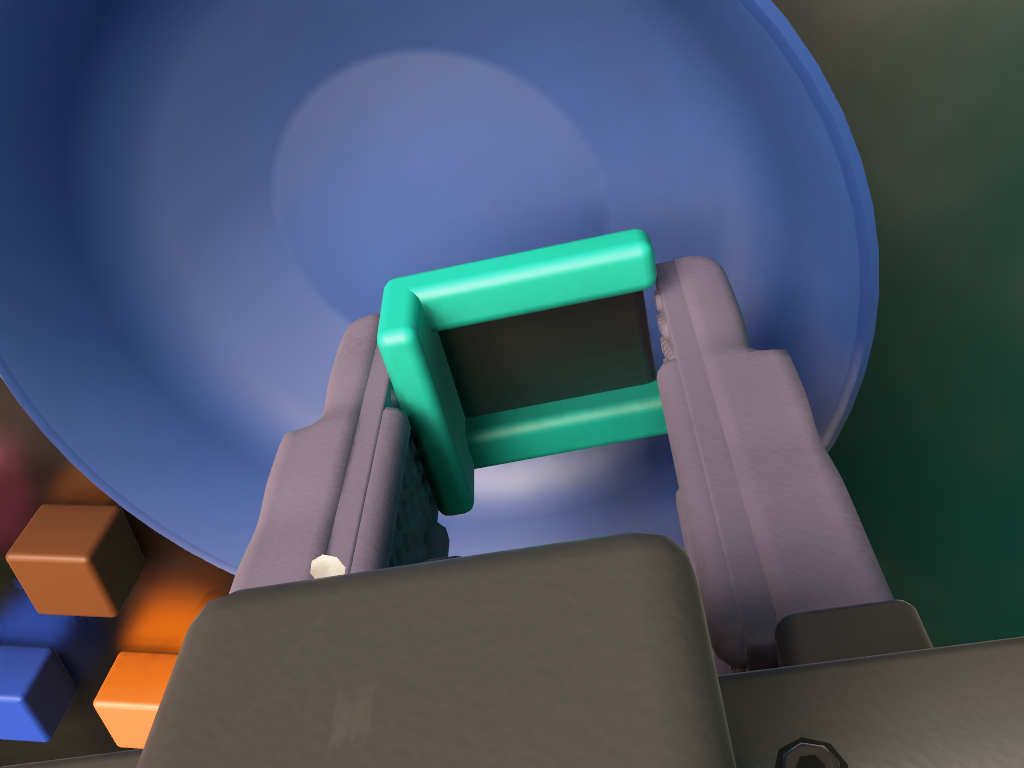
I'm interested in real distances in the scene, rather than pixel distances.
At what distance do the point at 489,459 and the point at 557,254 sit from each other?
3.8cm

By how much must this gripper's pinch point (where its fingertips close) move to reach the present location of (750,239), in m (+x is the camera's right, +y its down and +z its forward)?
(0.040, -0.023, 0.021)

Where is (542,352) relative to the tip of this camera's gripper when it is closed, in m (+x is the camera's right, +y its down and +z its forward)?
(0.000, 0.000, -0.010)

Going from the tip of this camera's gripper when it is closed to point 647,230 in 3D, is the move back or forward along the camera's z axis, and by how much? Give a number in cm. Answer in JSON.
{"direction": "forward", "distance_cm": 3.2}

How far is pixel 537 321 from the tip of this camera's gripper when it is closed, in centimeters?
1.4

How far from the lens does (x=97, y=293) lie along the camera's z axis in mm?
195

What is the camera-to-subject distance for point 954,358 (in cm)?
21.2

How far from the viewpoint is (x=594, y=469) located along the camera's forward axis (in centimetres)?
21.7

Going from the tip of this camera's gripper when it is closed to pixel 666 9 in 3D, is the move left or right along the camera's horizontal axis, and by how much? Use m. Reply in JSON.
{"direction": "right", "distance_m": 0.020}

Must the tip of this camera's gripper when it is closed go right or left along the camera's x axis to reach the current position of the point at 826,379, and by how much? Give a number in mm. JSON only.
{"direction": "right", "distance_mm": 50}

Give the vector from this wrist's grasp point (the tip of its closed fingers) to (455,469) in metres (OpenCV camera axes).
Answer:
(-0.014, 0.017, -0.015)

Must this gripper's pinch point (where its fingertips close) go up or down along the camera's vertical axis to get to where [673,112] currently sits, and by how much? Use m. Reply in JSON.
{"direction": "up", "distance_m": 0.045}

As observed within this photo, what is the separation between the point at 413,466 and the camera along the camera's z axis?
0.14 meters

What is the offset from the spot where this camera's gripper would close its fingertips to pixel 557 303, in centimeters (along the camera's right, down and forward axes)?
(0.1, -0.7, -2.1)

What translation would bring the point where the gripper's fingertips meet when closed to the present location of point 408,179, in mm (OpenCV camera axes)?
(-26, -37, 35)

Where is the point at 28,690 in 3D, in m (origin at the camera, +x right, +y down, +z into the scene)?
(-0.160, 0.101, 0.312)

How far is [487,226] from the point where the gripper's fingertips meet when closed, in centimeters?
5.0

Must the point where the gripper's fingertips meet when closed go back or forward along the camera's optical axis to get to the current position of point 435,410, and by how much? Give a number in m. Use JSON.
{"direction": "back", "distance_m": 0.022}

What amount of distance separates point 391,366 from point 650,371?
44 millimetres
